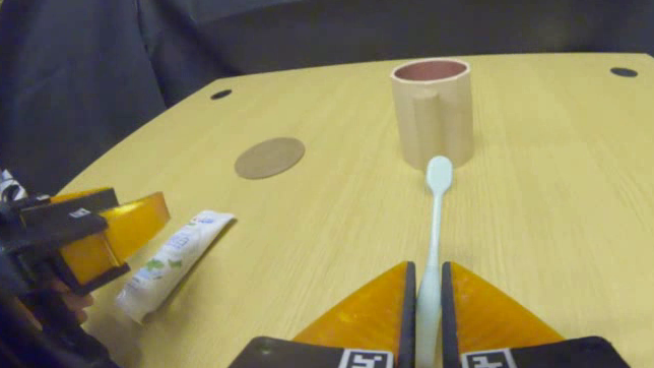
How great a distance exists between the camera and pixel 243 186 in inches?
13.61

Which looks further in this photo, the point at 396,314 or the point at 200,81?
the point at 200,81

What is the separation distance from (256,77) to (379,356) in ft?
2.49

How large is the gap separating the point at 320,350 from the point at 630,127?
14.63 inches

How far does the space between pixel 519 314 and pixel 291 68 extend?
76.0cm

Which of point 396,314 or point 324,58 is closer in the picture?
point 396,314

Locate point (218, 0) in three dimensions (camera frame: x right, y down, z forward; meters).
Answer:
(-0.334, -0.511, 0.709)

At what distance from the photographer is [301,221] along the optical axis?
10.91 inches

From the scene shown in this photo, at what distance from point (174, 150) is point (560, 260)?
51.6 centimetres

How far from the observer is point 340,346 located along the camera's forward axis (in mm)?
93

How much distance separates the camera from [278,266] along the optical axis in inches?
9.49

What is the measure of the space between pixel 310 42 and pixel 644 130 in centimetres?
67.3

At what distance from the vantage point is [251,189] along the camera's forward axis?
337 mm

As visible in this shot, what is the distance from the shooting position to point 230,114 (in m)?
0.55

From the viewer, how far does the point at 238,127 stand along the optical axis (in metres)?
0.49

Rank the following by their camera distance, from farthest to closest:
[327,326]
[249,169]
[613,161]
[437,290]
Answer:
[249,169] → [613,161] → [437,290] → [327,326]

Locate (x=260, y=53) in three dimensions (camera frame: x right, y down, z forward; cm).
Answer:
(-18.6, -35.2, 75.0)

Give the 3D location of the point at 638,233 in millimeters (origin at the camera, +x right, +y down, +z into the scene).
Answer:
(206, 54, 148)

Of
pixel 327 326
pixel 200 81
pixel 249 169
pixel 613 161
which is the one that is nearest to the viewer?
pixel 327 326

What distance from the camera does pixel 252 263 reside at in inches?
9.83

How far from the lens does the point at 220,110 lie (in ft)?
1.93

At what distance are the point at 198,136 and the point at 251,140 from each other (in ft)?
0.42

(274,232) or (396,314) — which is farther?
(274,232)
